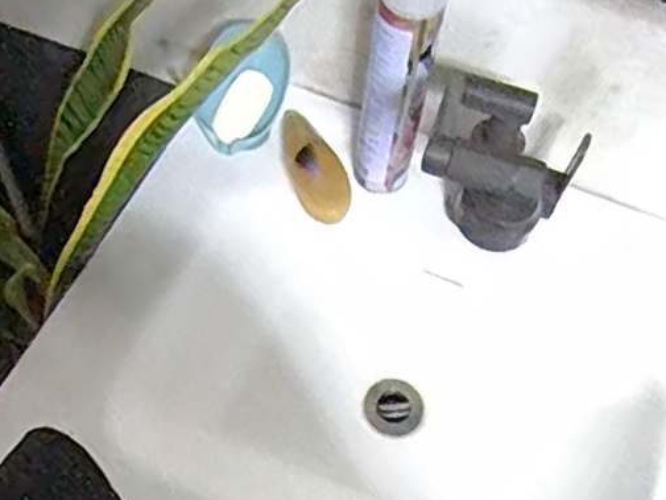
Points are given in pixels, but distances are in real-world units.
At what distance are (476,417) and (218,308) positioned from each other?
0.272 meters

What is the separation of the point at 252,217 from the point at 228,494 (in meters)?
0.252

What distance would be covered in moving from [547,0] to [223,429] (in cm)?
45.8

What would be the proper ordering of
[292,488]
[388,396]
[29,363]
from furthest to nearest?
[388,396]
[292,488]
[29,363]

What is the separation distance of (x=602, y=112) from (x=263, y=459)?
1.413 feet

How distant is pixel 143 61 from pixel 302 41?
7.46 inches

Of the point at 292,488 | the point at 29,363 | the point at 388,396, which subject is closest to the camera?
the point at 29,363

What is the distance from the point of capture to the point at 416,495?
2.534 ft

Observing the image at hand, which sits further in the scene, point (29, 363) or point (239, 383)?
point (239, 383)

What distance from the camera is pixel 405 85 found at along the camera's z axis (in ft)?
2.155

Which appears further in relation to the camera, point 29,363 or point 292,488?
point 292,488

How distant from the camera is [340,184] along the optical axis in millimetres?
775

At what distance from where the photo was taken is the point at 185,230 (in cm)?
74.8

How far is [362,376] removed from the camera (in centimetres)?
79.9

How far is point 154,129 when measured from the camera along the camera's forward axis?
22.36 inches

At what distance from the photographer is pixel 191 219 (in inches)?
29.56

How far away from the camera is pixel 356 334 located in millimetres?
798

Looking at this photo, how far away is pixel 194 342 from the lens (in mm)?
732

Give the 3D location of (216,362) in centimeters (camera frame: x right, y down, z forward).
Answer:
(-10.8, 10.4, 74.3)

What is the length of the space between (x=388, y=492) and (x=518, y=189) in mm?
395

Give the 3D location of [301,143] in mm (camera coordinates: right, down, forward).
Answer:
(-30, -102, 769)

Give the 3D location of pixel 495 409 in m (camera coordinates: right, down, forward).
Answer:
(0.157, 0.155, 0.780)
